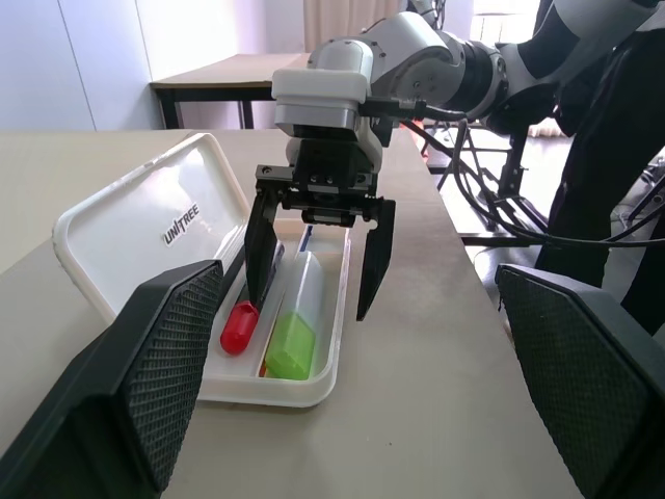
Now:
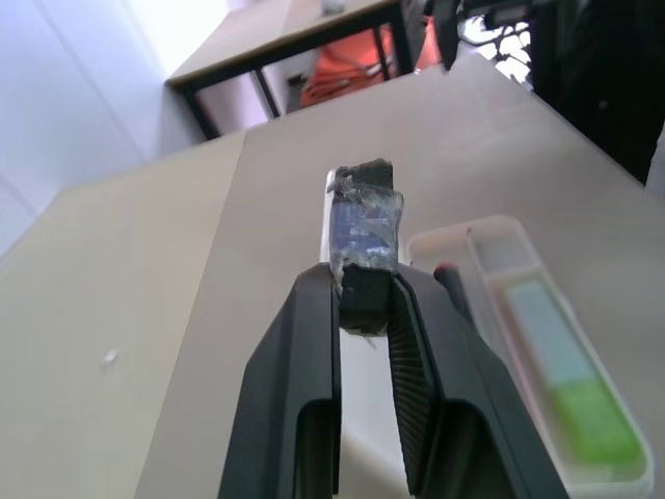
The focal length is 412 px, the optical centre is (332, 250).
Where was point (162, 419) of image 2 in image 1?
out of view
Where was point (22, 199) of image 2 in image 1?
out of view
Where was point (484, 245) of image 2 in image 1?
[321, 241]
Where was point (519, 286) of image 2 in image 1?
[324, 265]
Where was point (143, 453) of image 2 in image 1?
out of view
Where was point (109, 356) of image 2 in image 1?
out of view
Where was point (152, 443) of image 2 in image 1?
out of view
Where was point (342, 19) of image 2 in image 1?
hidden
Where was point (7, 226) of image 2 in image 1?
out of view
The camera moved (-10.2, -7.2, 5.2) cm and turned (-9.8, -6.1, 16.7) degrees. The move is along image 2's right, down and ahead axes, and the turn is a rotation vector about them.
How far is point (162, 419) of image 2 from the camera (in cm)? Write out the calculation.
Match in image 1: out of view, so can't triangulate
Depth by eye ≈ 30.4 cm
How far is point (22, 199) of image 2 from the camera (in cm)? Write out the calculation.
Match in image 1: out of view, so can't triangulate
Depth by eye ≈ 67.5 cm
